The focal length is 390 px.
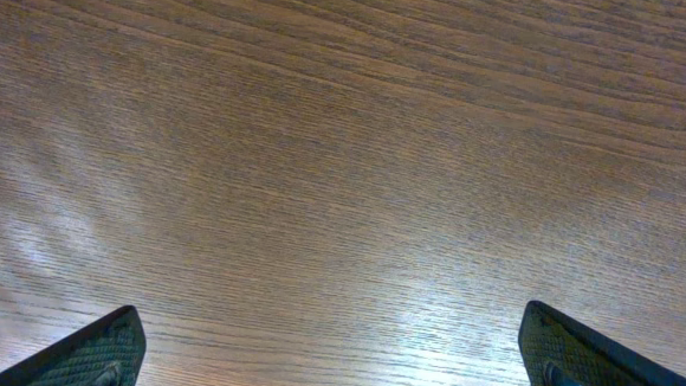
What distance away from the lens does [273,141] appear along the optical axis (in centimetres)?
16.5

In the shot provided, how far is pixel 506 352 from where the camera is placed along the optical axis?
0.214 metres

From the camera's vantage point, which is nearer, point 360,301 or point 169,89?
point 169,89

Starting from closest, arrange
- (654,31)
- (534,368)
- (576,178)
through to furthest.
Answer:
(534,368), (654,31), (576,178)

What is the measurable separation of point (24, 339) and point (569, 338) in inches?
10.48

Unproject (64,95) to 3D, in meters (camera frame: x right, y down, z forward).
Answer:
(-0.117, -0.041, 0.156)

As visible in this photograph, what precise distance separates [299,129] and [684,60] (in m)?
0.155

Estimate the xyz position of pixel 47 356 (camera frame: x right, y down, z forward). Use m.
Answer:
(-0.053, 0.029, 0.067)

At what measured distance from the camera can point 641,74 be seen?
6.09 inches

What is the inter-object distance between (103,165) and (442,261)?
164mm

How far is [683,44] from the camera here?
15.0cm

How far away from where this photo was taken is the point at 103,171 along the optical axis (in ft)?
0.557

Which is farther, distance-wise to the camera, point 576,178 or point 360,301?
point 360,301

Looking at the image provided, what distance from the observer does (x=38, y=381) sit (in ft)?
0.202

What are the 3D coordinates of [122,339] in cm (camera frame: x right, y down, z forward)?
(-5.0, 3.3, 8.5)

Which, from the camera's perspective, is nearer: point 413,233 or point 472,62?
point 472,62

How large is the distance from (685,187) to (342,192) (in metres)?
0.155

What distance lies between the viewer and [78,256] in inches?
7.41

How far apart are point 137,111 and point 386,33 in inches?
4.24

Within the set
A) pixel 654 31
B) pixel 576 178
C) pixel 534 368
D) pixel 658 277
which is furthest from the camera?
pixel 658 277

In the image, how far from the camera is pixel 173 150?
0.166 metres

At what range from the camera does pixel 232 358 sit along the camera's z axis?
0.216 metres

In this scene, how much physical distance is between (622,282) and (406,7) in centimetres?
17.2
